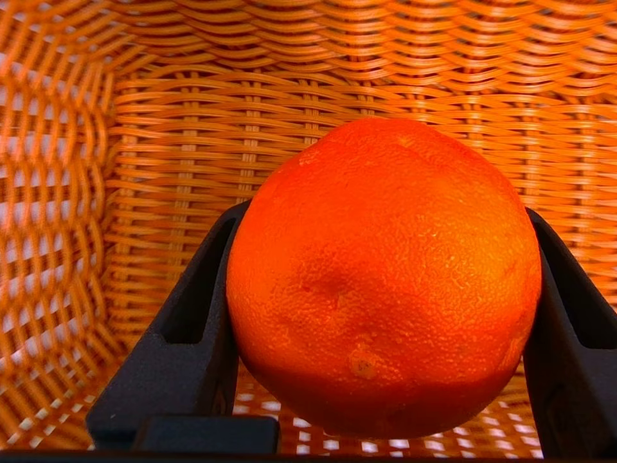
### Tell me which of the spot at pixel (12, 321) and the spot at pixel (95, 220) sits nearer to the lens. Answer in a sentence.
Between the spot at pixel (12, 321) and the spot at pixel (95, 220), the lens is nearest to the spot at pixel (12, 321).

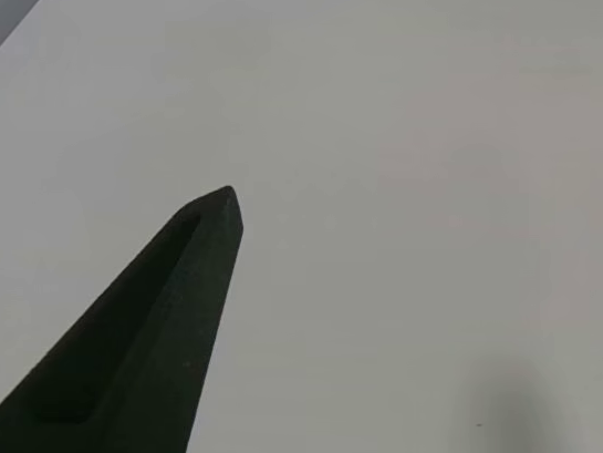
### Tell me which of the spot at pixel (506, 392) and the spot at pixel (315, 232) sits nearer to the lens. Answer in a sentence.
Between the spot at pixel (506, 392) and the spot at pixel (315, 232), the lens is nearest to the spot at pixel (506, 392).

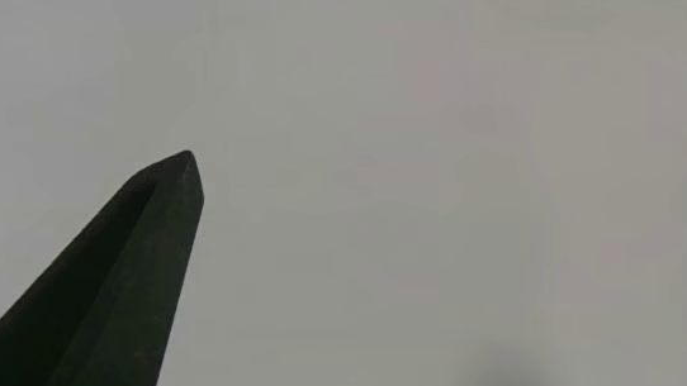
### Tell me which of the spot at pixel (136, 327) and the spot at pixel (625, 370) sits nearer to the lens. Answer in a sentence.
Between the spot at pixel (136, 327) and the spot at pixel (625, 370), the lens is nearest to the spot at pixel (136, 327).

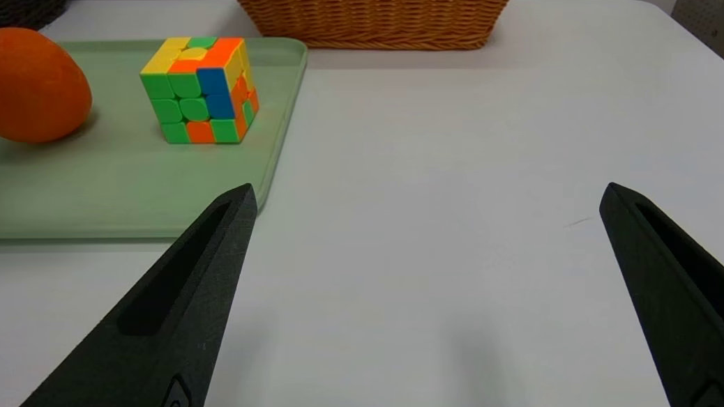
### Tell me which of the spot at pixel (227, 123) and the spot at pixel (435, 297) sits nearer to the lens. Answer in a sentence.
Between the spot at pixel (227, 123) and the spot at pixel (435, 297), the lens is nearest to the spot at pixel (435, 297).

